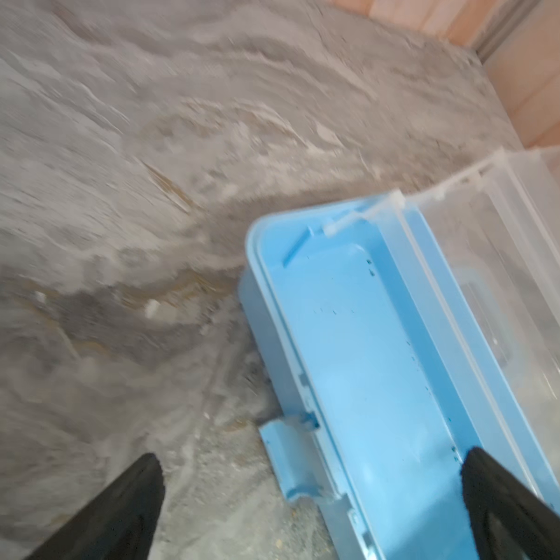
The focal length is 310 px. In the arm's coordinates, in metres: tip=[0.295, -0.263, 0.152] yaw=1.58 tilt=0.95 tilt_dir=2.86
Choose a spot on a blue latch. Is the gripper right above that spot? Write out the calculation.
Blue latch: pixel (289, 465)
Going straight down, the gripper lands at: (229, 455)
Offset right in the picture ≈ 0.038 m
Offset up in the picture ≈ -0.006 m
Picture right, in the arm's axes = (cos(yaw), sin(yaw)) = (cos(1.58), sin(1.58)) = (-0.009, 1.000)
Picture up, in the arm's axes = (-sin(yaw), cos(yaw)) = (-1.000, -0.009)
Move = offset right · picture right + offset up · picture up = 0.038 · (-0.009, 1.000) + (-0.006) · (-1.000, -0.009) = (0.006, 0.038) m
Target = tip + move = (0.295, -0.263) + (0.006, 0.038) = (0.301, -0.225) m
Length of the move = √(0.006² + 0.038²) = 0.038 m
Lined up (within 0.02 m)? 0.038 ≥ 0.02, so no
